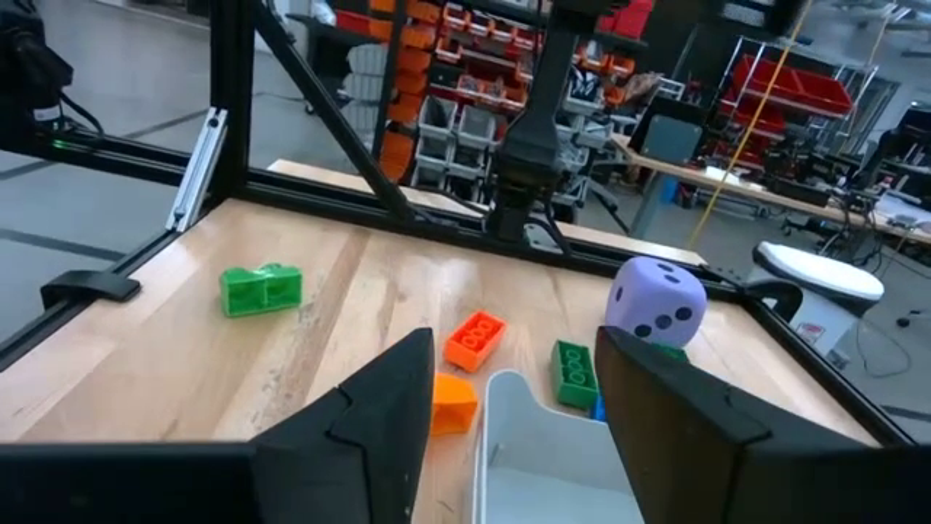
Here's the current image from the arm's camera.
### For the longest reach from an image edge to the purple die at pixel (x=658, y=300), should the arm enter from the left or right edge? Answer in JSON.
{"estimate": "left"}

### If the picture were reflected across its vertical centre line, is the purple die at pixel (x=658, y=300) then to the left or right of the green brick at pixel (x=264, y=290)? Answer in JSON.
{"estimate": "left"}

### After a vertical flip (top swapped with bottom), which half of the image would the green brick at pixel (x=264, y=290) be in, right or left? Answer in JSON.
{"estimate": "left"}

